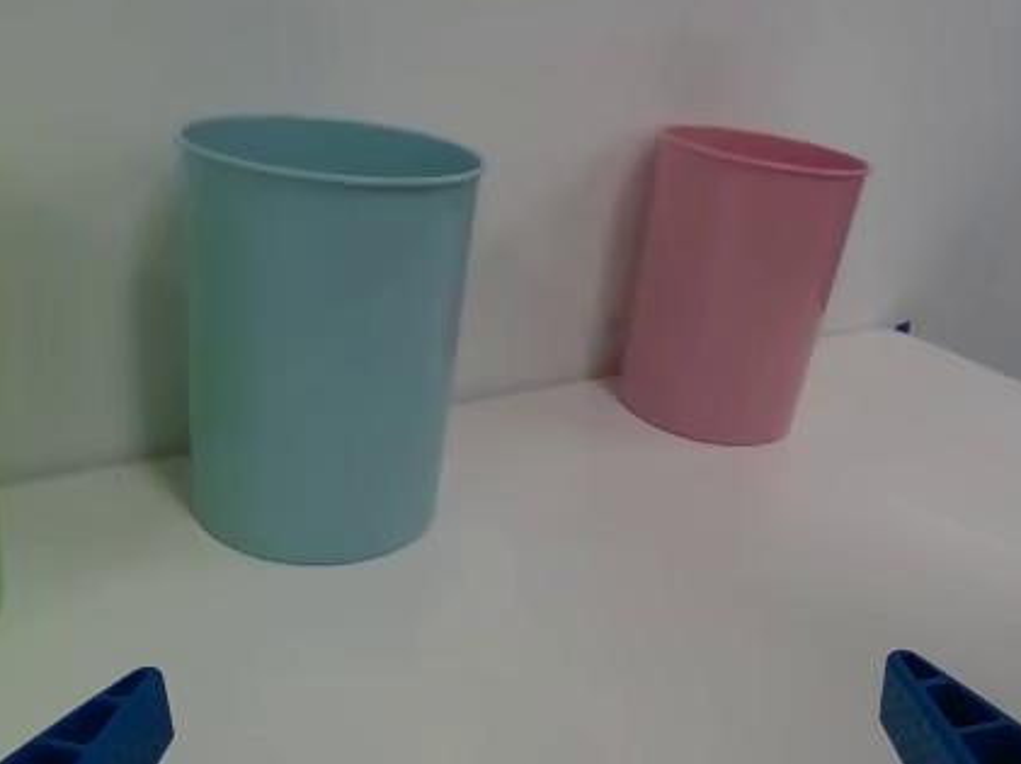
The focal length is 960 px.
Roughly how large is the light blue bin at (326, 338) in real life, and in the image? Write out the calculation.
True size ≈ 26.7 cm
Edge pixels: (332, 120), (332, 563)
Apparent size = 563 - 120 = 443 px
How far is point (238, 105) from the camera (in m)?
0.57
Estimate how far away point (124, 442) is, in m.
0.62
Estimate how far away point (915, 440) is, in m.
0.83
